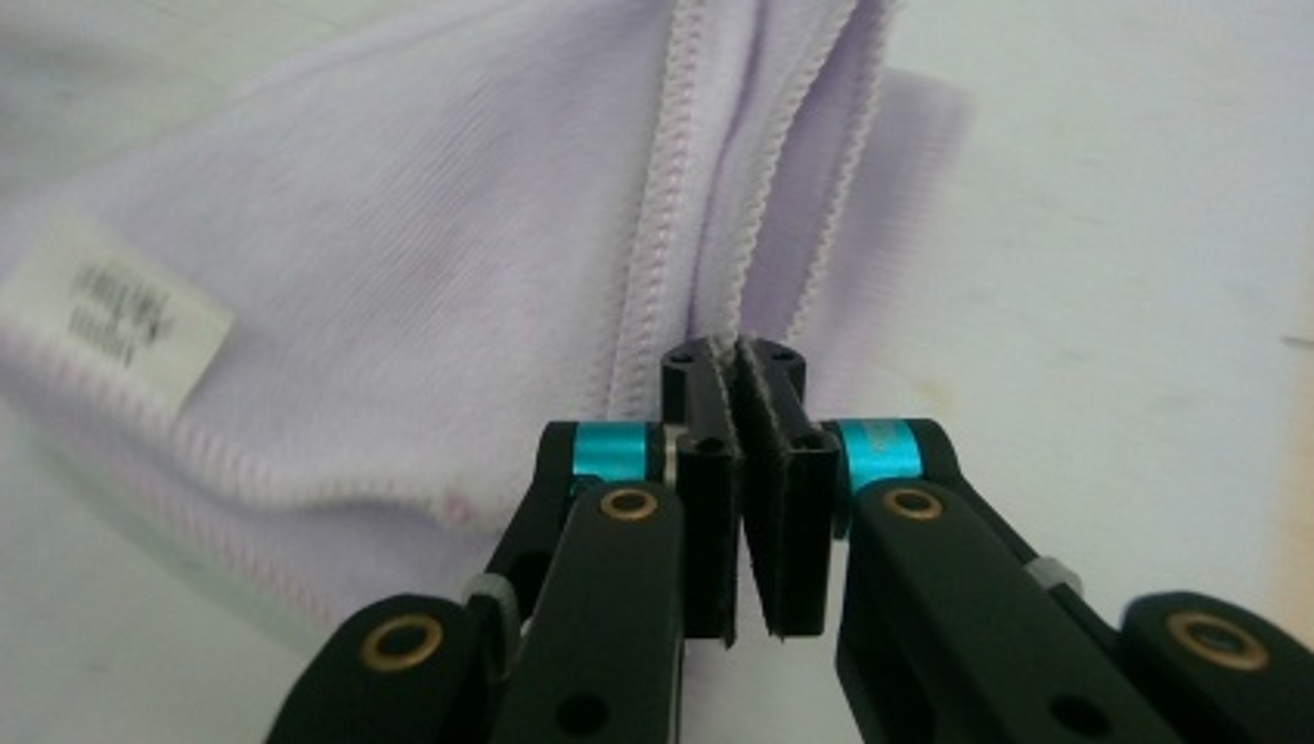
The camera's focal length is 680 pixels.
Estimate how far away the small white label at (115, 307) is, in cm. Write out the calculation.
Real span: about 3.1 cm
Endpoints: (81, 363), (147, 258)
Span in the image = sqrt((147 - 81)^2 + (363 - 258)^2) = 124 px
Depth = focal length * real span / span in the image = 680 * 3.1 / 124 = 17.0 cm
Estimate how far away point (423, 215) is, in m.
0.18
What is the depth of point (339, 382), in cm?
16.1
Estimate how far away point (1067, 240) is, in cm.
18.0
